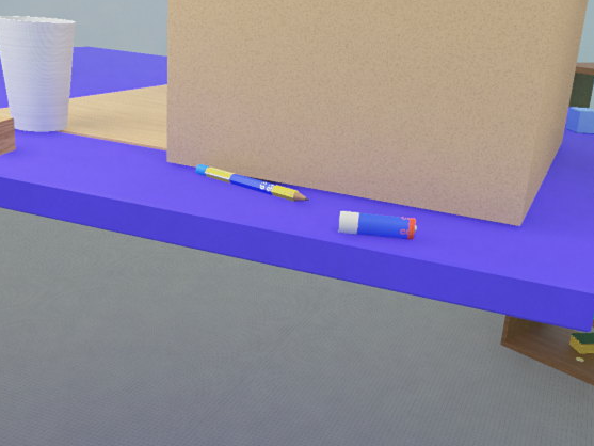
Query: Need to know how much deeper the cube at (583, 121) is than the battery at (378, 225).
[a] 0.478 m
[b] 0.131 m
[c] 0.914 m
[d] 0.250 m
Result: a
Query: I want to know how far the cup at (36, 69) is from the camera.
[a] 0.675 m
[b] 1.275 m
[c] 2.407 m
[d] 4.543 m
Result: a
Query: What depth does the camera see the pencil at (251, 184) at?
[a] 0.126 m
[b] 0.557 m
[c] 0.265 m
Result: b
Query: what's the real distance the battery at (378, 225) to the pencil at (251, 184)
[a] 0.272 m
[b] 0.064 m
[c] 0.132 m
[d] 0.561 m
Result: c
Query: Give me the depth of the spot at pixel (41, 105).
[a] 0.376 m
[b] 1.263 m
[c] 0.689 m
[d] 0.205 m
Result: c
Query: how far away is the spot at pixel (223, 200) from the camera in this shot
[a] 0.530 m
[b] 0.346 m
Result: a
